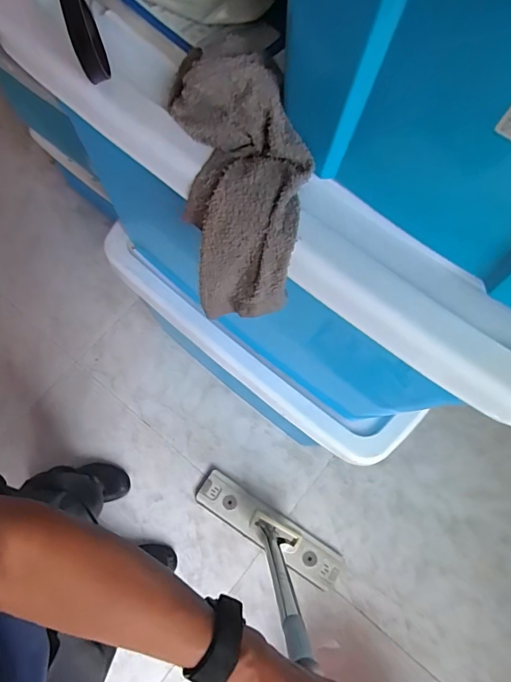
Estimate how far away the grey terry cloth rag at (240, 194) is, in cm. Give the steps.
Edge pixels: (227, 35), (271, 313)
True span ≈ 29.3 cm
Span in pixels = sqrt((271 - 227)^2 + (313 - 35)^2) = 281 px
Focal length ≈ 420 px
Distance = focal length * true span / span in pixels = 420 * 29.3 / 281 = 43.8 cm
